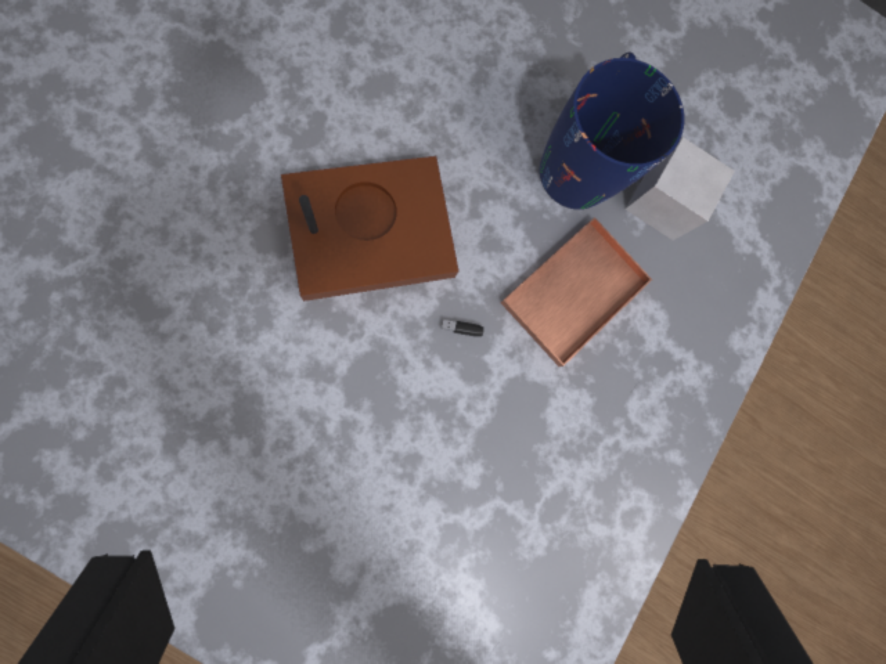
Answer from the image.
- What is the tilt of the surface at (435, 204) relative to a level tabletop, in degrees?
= 0
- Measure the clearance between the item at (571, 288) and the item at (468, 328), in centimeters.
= 2.9
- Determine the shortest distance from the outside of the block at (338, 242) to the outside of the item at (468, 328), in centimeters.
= 3.8
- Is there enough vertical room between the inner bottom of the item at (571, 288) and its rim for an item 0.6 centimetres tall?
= Yes.
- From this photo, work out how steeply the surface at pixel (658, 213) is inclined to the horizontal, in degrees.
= 90
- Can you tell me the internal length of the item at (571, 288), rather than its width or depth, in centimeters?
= 11.9
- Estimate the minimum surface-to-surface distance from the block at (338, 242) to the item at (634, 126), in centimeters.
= 9.7
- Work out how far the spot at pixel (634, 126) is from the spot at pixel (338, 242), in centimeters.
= 28.3
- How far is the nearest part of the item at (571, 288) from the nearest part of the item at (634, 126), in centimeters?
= 1.1
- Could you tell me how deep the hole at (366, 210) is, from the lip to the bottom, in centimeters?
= 0.9
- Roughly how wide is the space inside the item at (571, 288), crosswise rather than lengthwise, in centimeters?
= 7.7
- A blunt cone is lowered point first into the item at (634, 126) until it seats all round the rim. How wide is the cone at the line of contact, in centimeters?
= 8.6
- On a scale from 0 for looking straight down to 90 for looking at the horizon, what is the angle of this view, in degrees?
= 11
